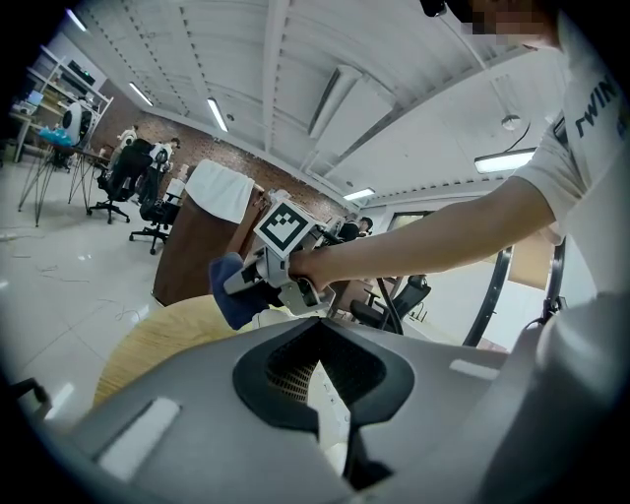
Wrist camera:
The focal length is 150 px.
- Estimate how far from the lens the point at [297, 160] is.
- 3.93 m.
- Need depth of the point at [303, 174] from the camera.
- 4.15 m.
- What distance is the point at [285, 153] from the camera at?
- 3.73 m.
- Depth reading at the point at [388, 196]?
- 3.57 m.
- The point at [185, 205] and the point at [388, 196]: distance?
- 4.08 m.
- distance camera the point at [203, 282]
- 0.67 m.
